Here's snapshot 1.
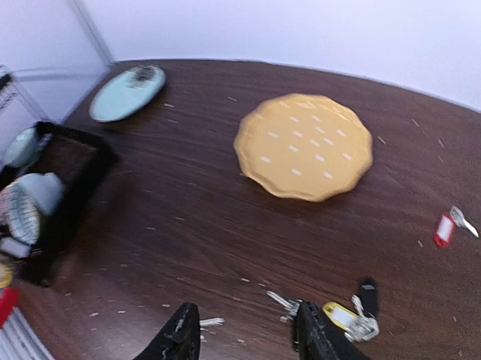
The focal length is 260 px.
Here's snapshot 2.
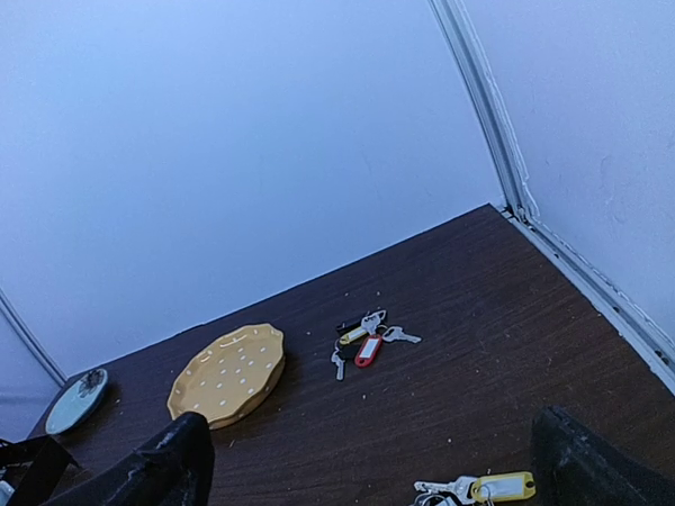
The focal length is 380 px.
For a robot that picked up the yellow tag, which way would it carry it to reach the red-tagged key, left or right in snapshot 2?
left
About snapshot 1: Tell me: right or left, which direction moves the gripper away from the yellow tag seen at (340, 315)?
left
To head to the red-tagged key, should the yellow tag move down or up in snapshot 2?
up
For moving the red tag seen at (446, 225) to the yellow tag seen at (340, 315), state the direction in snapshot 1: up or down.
down
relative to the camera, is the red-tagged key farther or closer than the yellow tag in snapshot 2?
farther
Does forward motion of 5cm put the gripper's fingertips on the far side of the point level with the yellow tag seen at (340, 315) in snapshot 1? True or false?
false
